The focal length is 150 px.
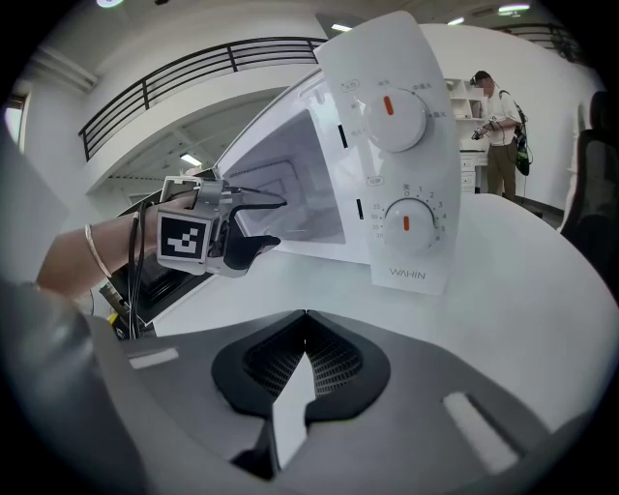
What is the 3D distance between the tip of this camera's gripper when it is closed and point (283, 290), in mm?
146

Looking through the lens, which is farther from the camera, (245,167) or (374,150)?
(245,167)

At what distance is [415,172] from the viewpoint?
0.266ft

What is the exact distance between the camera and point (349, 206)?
0.530 feet

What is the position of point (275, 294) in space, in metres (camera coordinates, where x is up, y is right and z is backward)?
(-0.087, -0.063, -0.242)

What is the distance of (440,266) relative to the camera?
0.102m

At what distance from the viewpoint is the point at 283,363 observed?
79 millimetres

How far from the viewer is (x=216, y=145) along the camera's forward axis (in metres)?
2.627

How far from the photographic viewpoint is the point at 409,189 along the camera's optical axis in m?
0.090

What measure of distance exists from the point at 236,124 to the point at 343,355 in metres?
3.555

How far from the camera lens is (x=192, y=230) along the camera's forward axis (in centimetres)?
12.0

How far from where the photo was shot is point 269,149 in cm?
24.5

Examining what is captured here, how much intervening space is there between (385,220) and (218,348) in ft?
0.423

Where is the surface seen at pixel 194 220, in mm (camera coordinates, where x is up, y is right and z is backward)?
(23, -112, -118)

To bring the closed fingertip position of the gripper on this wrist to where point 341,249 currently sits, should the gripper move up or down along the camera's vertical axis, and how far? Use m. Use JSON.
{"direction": "up", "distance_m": 0.045}

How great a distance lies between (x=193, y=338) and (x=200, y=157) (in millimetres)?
4361

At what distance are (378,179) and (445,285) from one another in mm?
116

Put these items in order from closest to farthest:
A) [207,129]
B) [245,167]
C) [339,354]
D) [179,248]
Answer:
[339,354] < [179,248] < [245,167] < [207,129]

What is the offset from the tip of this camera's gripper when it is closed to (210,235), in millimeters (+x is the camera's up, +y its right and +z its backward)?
(62, -99, -29)

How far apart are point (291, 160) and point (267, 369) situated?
20.18 inches

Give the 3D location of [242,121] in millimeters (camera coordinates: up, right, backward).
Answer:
(2400, -1346, -2196)

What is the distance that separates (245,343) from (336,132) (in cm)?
17.9

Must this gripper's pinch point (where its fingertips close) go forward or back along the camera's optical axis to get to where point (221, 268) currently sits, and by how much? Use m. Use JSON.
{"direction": "forward", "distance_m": 0.053}

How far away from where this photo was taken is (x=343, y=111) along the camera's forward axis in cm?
8.2

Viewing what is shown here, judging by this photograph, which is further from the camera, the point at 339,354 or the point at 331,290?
the point at 331,290

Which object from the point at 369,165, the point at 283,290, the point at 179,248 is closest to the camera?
the point at 369,165

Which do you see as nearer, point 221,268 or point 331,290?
point 221,268
